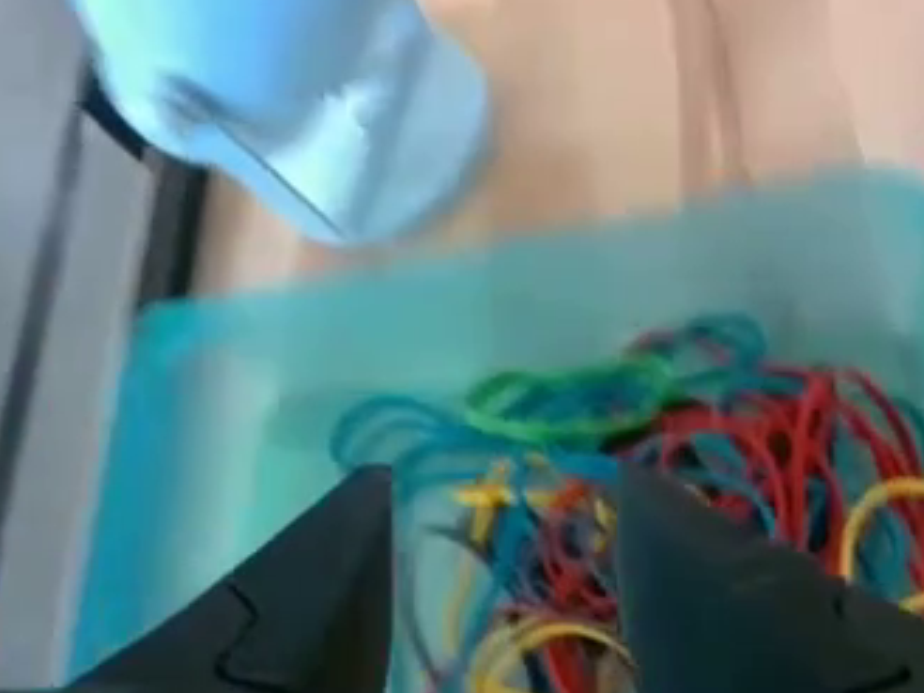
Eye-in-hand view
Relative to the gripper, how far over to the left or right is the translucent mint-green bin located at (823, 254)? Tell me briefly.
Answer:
About 3.8 inches right, I think.
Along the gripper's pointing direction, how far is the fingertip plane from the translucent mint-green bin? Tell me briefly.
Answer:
About 5.6 inches.
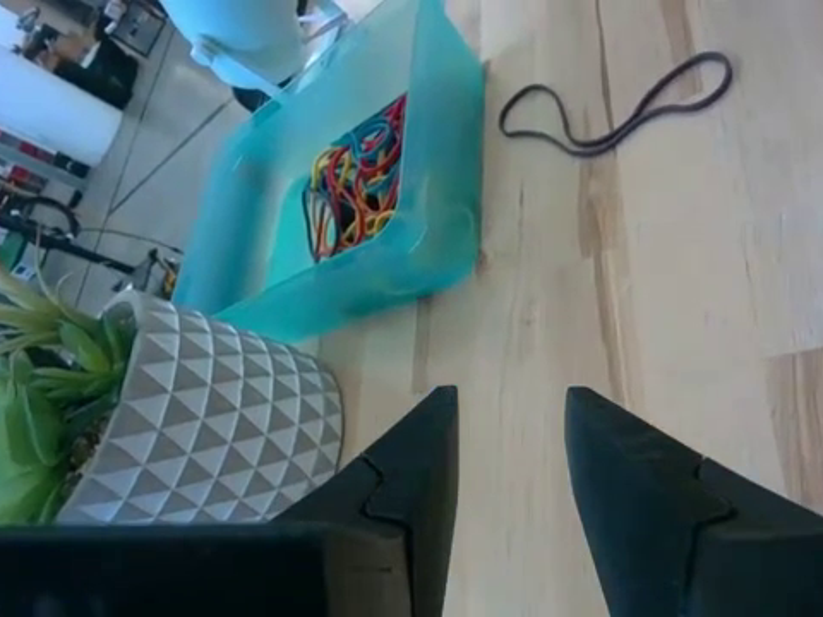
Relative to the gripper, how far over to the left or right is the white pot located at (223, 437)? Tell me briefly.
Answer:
About 5.0 inches left, I think.
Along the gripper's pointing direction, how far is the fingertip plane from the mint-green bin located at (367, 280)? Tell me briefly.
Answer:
About 7.4 inches.
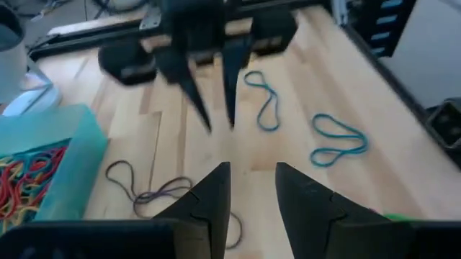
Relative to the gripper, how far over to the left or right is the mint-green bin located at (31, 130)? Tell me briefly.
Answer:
About 12.6 inches left, I think.
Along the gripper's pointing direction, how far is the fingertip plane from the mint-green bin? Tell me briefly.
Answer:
About 9.3 inches.
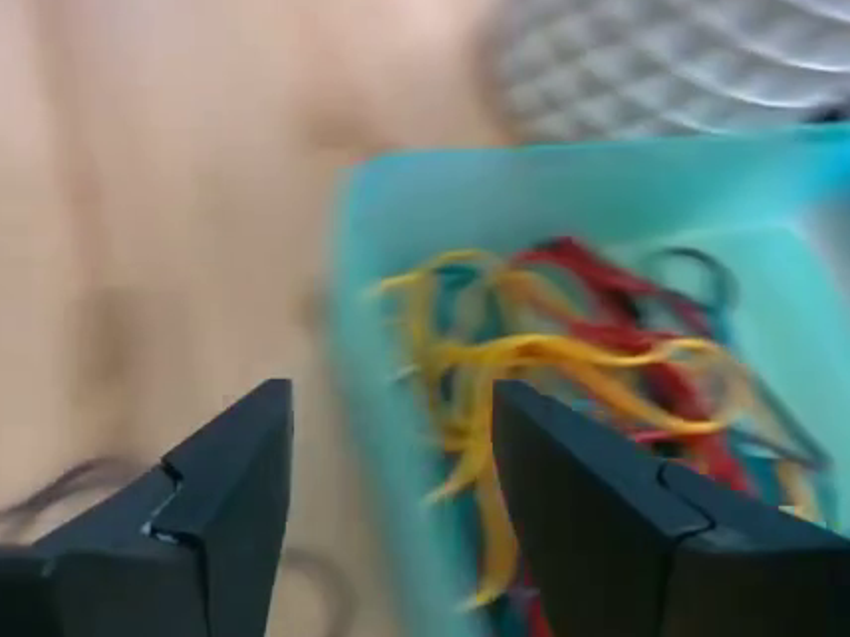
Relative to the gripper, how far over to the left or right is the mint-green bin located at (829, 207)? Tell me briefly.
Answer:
About 8.0 inches right, I think.
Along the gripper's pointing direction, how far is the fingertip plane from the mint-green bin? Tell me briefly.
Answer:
About 7.3 inches.
